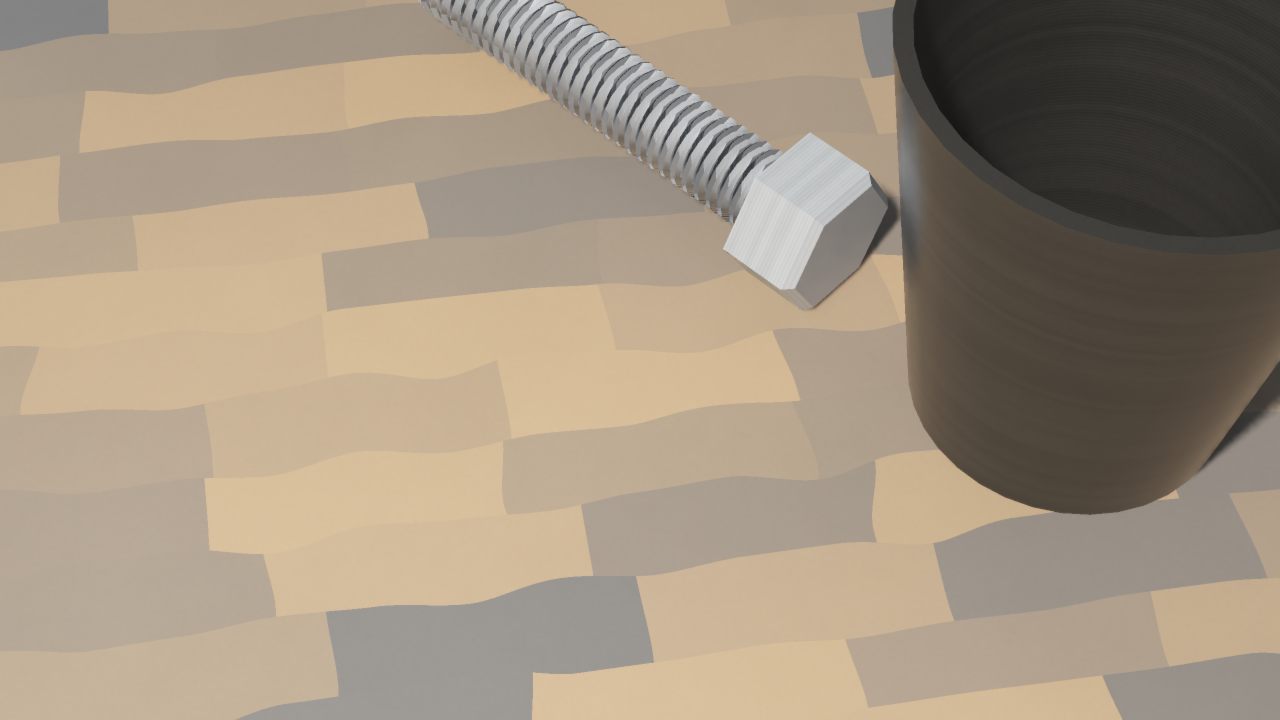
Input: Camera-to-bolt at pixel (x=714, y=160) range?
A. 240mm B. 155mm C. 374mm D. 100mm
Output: C
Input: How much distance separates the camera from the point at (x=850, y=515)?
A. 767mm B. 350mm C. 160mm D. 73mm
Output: B
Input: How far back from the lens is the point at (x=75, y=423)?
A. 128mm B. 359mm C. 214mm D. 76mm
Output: B
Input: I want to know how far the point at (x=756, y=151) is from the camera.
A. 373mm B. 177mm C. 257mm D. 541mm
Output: A
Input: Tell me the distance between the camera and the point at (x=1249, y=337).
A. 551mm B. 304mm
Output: B
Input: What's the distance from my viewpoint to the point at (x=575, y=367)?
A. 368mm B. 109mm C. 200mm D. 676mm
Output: A
